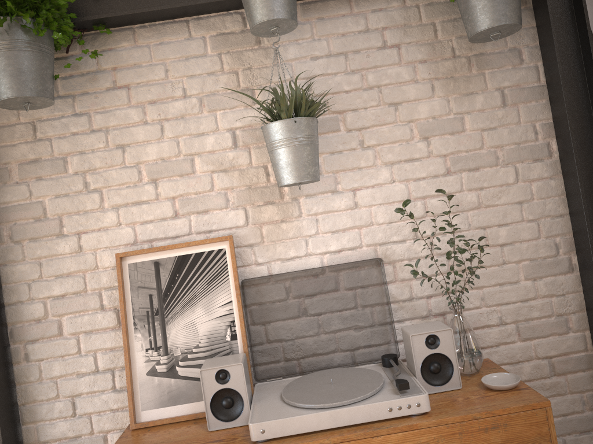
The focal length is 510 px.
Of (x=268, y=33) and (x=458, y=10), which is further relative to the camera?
(x=458, y=10)

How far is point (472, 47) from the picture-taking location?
190 cm

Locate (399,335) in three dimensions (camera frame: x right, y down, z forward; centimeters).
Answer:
(37, 49, 185)

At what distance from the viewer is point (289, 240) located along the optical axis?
1.85 m

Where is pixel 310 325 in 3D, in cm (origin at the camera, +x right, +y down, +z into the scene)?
(5, 44, 182)

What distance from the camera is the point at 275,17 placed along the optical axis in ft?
5.34

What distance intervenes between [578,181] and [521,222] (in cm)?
23

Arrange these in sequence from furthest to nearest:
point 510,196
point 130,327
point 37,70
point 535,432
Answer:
point 510,196 → point 130,327 → point 37,70 → point 535,432

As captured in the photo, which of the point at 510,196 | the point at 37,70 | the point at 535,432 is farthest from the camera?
the point at 510,196

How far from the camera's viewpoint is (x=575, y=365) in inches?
73.3

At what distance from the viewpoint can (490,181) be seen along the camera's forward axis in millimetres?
1879

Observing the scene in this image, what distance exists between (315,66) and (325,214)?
0.55 meters

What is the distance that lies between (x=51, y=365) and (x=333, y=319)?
3.33ft

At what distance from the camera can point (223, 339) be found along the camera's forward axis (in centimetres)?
174

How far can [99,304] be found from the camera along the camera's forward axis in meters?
1.83

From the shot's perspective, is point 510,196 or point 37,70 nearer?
point 37,70

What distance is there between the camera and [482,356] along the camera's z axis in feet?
5.53

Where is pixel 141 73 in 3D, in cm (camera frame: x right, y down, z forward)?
(-56, -46, 186)

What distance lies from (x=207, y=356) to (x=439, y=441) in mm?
778

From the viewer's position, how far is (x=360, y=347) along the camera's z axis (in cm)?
181

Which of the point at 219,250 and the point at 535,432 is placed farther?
the point at 219,250

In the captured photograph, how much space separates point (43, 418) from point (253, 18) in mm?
1559

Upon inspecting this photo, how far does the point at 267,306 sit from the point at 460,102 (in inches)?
40.3
